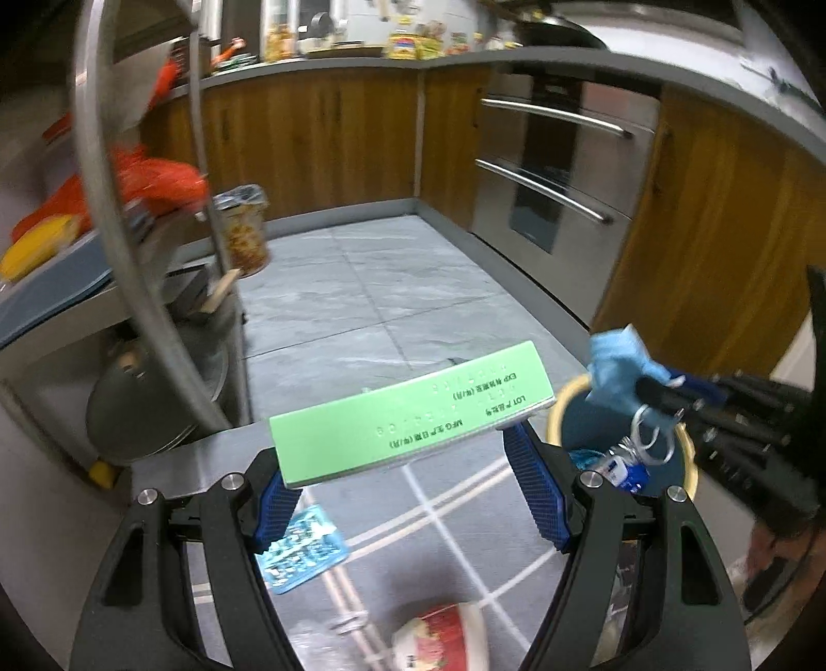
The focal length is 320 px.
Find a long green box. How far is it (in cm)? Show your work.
Pixel: (410, 415)
Endpoints: (403, 382), (424, 454)
Size in the image = √((424 - 403)² + (454 - 382)²) = 75 px
Real size ≈ 1.9 cm
Depth = focal length · real size / size in the image = 320 · 1.9 / 75 = 8.1 cm
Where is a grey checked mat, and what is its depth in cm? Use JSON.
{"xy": [454, 521], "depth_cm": 29.9}
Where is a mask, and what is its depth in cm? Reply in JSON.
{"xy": [617, 369], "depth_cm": 15.8}
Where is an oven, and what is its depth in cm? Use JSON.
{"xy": [557, 170], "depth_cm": 67.1}
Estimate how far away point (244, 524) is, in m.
0.06
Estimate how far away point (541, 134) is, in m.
0.67
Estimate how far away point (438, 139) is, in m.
1.13
